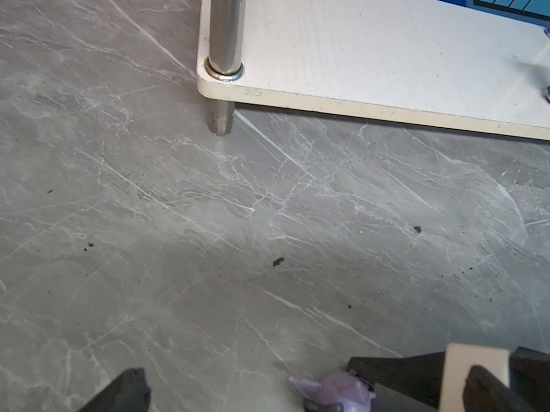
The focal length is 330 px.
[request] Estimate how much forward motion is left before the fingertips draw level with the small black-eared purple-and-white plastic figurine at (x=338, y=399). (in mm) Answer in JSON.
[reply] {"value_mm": 64}
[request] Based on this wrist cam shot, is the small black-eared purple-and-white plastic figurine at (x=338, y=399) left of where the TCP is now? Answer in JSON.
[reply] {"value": false}
